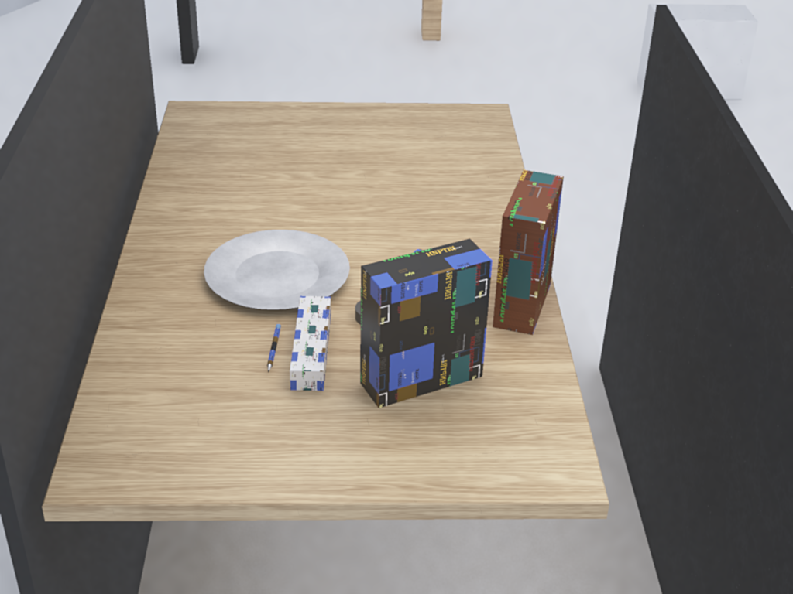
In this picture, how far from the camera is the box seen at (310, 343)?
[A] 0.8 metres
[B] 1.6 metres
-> [B]
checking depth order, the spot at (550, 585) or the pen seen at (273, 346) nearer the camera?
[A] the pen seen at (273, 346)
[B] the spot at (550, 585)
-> [A]
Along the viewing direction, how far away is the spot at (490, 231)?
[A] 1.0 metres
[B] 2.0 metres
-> [B]
